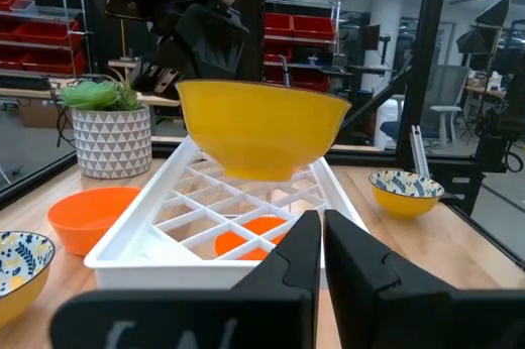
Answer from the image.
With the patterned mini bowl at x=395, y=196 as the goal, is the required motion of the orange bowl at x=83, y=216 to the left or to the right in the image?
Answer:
right
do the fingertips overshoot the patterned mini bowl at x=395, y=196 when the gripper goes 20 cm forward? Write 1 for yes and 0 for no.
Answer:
0
